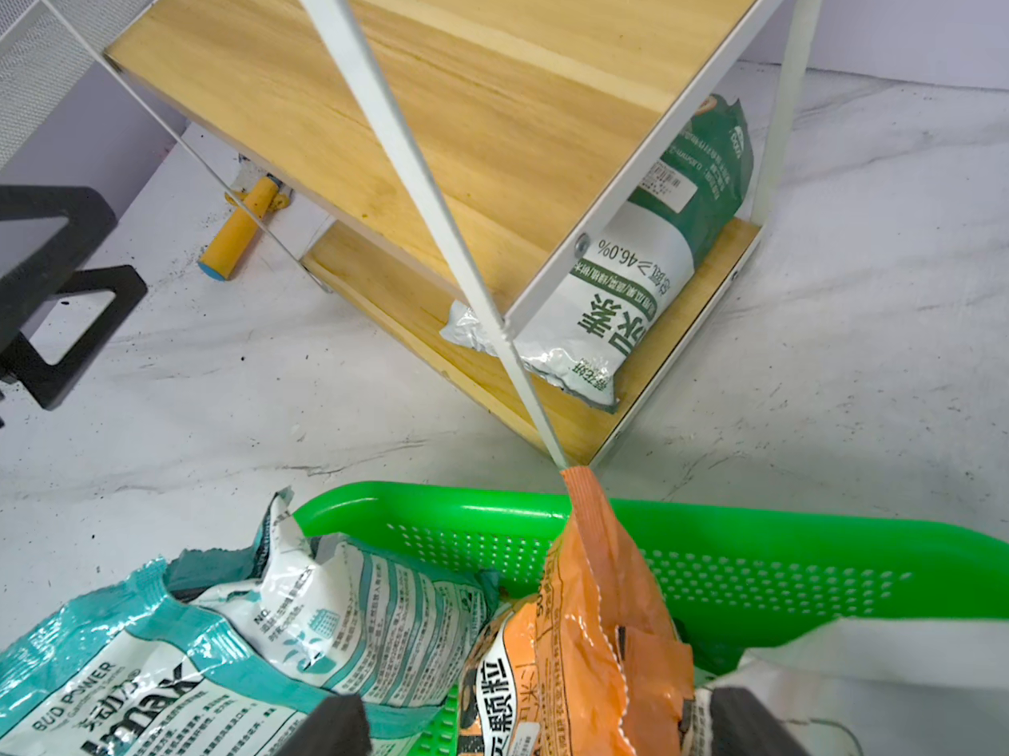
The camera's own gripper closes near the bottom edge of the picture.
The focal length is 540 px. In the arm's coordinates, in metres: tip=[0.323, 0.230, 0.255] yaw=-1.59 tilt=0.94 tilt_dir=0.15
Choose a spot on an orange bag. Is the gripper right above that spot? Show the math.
Orange bag: pixel (585, 692)
Spot straight below the gripper: (590, 710)
Gap right in the image ≈ -0.001 m
Gap up in the image ≈ 0.005 m
Image right, in the arm's axes = (cos(yaw), sin(yaw)) = (cos(-1.59), sin(-1.59)) = (-0.019, -1.000)
Image up, in the arm's axes = (-sin(yaw), cos(yaw)) = (1.000, -0.019)
Move = gap right * image right + gap up * image up = -0.001 * (-0.019, -1.000) + 0.005 * (1.000, -0.019) = (0.005, 0.001) m
New position = tip + move = (0.323, 0.230) + (0.005, 0.001) = (0.328, 0.231) m
Length of the move = sqrt(0.005^2 + 0.001^2) = 0.005 m
Lined up (within 0.02 m)? 0.005 < 0.02, so yes
